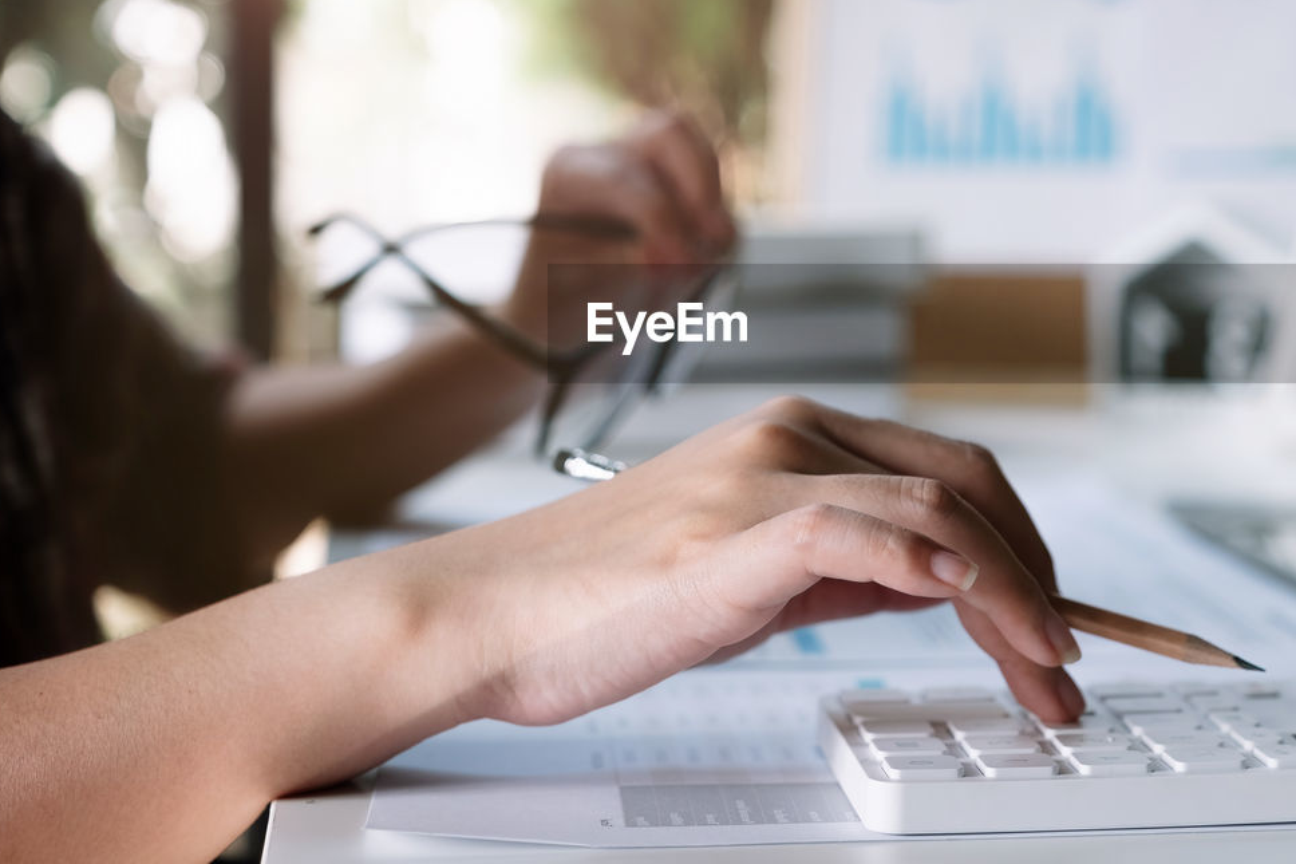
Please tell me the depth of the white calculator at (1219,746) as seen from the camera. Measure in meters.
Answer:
0.503 m or so.
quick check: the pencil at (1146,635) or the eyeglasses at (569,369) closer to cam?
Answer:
The pencil is in front.
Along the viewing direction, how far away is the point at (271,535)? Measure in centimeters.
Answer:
85.1 cm.
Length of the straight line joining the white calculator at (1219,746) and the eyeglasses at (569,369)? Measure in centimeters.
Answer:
30.7 cm
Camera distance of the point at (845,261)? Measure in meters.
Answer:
Around 1.035 m.
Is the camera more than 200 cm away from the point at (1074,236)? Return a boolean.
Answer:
false
